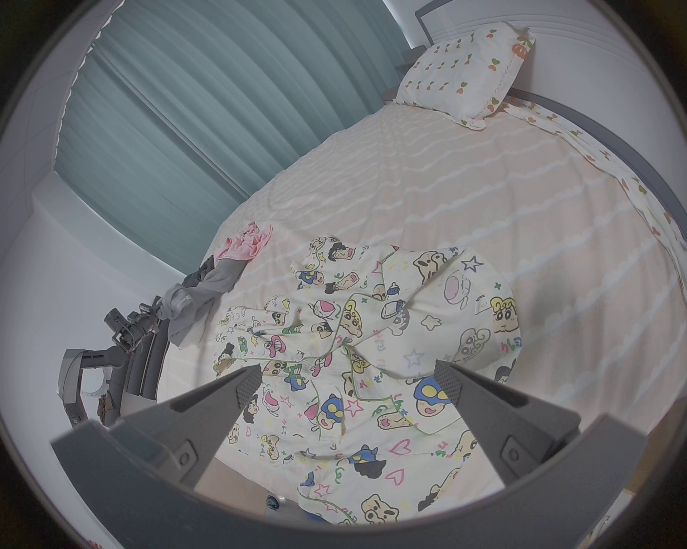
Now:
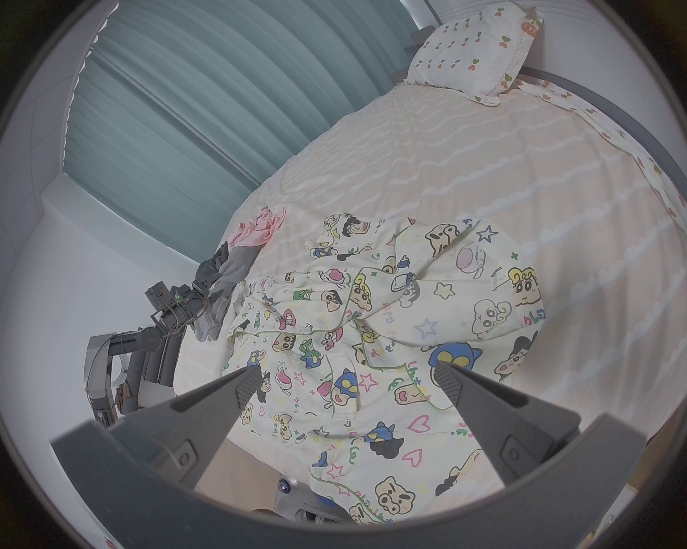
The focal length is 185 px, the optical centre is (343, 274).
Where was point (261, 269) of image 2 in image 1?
[247, 288]
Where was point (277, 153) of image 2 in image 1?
[266, 165]
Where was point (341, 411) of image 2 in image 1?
[327, 434]
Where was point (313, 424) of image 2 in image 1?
[300, 446]
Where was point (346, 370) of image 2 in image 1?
[332, 395]
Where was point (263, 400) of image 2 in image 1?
[250, 421]
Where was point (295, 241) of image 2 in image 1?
[281, 261]
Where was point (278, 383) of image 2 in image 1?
[266, 405]
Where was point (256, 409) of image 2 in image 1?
[242, 429]
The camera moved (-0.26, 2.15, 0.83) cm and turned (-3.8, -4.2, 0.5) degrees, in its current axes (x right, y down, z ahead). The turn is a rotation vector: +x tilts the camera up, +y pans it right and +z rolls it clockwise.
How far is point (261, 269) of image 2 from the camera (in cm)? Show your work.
Same point in image 1: (247, 288)
Lens distortion: small
With the camera's turn undone = (247, 288) rotated by (3.8, 4.2, -0.5) degrees = (264, 276)
Parallax in y = 276 − 269 = 7 px, too small to triangulate
Estimated depth ≈ 52.4 cm
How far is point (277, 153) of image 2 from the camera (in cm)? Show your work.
Same point in image 1: (266, 165)
Lens distortion: too large to triangulate
Estimated depth ≈ 123.6 cm
